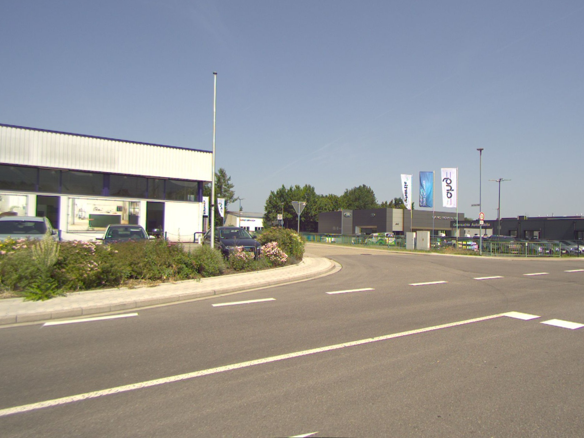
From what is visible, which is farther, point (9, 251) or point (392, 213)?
point (392, 213)

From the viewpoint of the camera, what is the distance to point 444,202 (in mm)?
33401

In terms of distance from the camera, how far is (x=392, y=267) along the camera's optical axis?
48.2 ft

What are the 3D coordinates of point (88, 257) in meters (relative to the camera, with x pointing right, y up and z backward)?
(-5.01, -0.92, -9.24)

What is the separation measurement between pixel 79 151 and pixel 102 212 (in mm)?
3872

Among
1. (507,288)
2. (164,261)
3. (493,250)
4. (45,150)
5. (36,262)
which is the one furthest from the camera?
(493,250)

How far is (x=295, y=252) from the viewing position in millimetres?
16569

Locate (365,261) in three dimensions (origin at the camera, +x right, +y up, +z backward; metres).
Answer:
(3.50, -1.96, -16.91)

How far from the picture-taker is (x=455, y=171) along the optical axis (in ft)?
111

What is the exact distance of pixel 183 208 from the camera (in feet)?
87.1

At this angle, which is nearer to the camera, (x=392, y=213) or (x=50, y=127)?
(x=50, y=127)

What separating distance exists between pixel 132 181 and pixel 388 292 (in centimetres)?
3523

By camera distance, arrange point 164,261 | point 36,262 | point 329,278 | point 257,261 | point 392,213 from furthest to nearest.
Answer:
point 392,213 > point 257,261 > point 329,278 > point 164,261 > point 36,262

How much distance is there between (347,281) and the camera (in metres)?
10.9

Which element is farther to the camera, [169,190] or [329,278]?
[169,190]

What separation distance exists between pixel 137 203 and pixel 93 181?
14.9 meters

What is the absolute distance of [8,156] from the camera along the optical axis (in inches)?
854

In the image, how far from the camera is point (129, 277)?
9.97m

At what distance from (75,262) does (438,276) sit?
34.8 ft

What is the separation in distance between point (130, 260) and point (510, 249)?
28415 mm

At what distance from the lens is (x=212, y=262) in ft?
37.6

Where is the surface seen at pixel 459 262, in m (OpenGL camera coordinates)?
(8.00, -2.02, -16.60)

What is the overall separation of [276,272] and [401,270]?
4.97m
